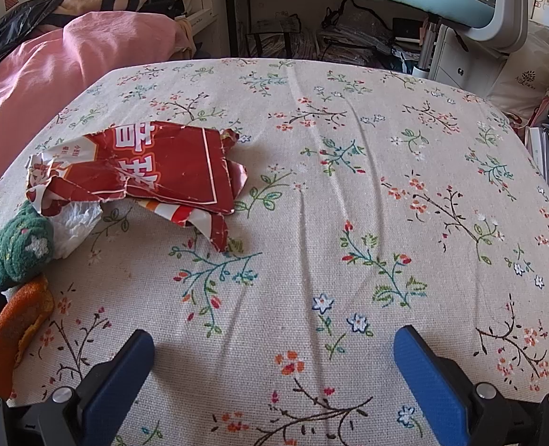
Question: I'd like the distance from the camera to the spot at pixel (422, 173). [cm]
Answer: 17.0 cm

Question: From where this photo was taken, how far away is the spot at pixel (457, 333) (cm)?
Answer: 10.4 cm

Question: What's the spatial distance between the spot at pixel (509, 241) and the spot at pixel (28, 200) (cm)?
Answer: 27.3 cm

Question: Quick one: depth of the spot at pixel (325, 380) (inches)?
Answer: 3.8 in

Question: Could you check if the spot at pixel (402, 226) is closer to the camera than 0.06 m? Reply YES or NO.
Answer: NO

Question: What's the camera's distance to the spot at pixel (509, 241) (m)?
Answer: 0.134 m

